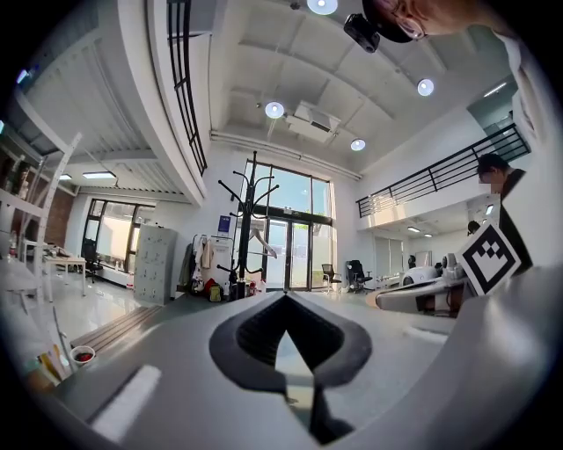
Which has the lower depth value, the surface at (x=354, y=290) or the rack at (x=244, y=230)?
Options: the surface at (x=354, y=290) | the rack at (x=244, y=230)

the rack at (x=244, y=230)

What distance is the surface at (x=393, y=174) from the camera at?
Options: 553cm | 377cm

377cm

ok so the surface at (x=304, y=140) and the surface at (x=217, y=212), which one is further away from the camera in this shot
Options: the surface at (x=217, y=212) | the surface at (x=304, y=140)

the surface at (x=304, y=140)

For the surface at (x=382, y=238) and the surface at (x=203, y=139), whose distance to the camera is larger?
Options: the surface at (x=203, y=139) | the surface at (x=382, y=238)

the surface at (x=382, y=238)

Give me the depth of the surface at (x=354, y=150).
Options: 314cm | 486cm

486cm

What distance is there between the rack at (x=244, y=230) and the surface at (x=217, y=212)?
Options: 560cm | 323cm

323cm

